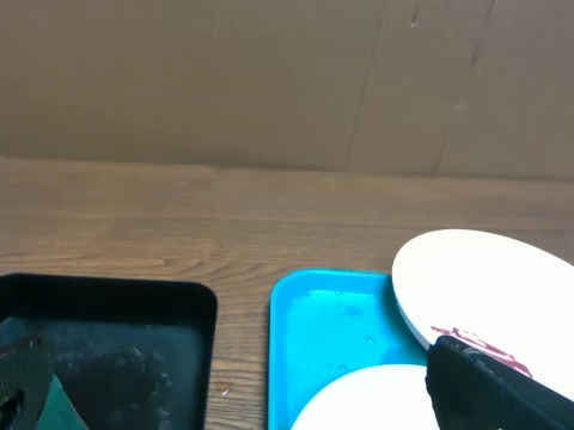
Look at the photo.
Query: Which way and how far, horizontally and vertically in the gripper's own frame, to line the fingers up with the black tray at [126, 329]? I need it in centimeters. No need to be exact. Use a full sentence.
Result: To line the gripper up with the black tray at [126, 329] in its own frame, it should move 9 cm to the left and 15 cm down.
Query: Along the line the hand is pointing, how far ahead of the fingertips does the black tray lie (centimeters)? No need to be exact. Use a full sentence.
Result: To be level with the black tray, the gripper must still advance 17 cm.
